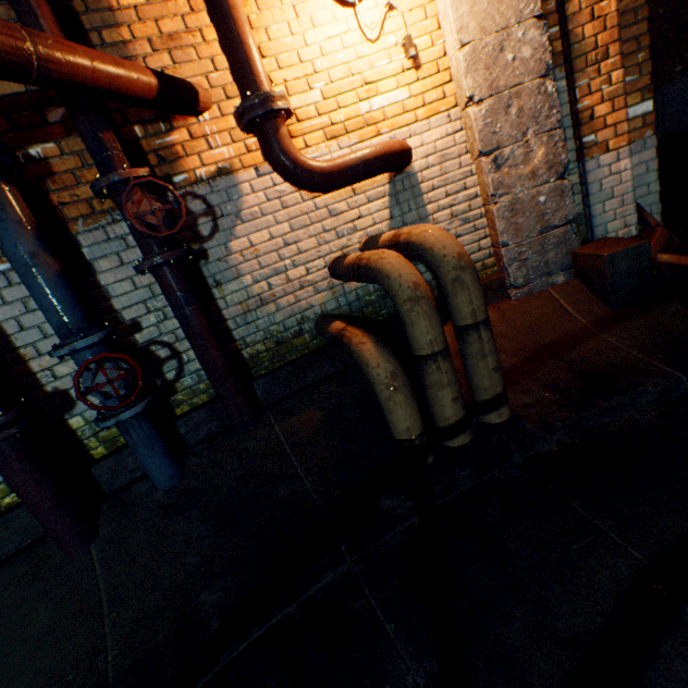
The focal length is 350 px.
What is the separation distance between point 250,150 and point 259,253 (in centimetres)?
76

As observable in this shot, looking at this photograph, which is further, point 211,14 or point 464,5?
point 464,5

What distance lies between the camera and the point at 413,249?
7.19 ft

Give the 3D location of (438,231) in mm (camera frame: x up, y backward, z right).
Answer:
(669, -2073, 559)

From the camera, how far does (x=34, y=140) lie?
2.16 metres

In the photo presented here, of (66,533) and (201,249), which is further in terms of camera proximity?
(201,249)

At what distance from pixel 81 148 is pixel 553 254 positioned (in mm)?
3691

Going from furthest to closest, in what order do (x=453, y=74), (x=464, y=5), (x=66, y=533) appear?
(x=453, y=74)
(x=464, y=5)
(x=66, y=533)

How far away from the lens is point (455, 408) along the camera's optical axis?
2.11m

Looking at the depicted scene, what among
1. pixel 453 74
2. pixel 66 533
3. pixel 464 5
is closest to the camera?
pixel 66 533

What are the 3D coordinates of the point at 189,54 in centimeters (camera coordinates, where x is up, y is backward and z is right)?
(201, -241, -107)

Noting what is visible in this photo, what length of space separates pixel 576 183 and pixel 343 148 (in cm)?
208

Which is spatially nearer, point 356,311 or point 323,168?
point 323,168

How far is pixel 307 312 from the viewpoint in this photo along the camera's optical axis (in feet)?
9.96

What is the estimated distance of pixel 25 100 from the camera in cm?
212

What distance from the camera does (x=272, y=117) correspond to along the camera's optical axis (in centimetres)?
225

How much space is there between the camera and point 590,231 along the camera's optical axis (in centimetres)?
314

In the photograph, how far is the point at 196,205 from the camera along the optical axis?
259cm

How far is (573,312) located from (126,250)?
3.51 m

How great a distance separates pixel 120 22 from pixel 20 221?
149cm

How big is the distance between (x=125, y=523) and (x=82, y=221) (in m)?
2.02

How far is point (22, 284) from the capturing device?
221 cm

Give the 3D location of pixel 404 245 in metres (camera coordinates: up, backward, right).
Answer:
(0.64, -2.27, 0.39)
